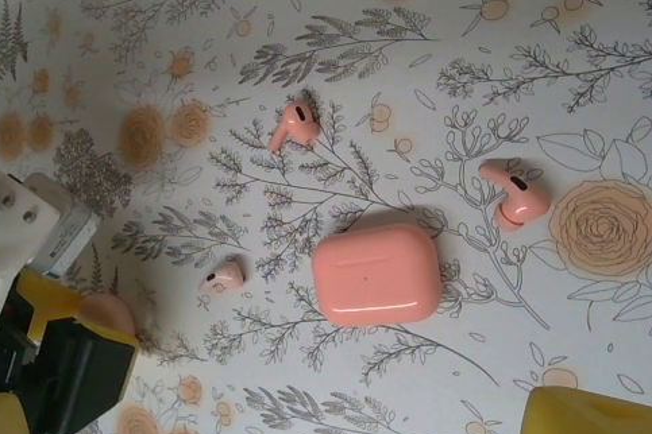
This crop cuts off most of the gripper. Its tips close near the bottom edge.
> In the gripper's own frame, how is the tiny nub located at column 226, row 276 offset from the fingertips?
Move 2.3 cm left, 8.4 cm down and 18.1 cm forward.
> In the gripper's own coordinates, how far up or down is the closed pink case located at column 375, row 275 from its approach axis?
Move the gripper 5.3 cm down.
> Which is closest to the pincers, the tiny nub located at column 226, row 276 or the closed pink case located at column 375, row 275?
The closer one is the closed pink case.
